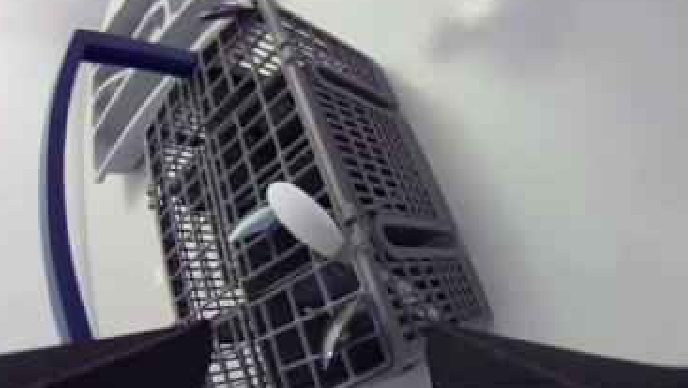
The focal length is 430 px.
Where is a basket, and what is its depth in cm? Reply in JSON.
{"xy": [280, 113], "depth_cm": 20.6}
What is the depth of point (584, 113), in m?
0.213
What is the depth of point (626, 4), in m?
0.191
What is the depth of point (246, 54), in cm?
23.0
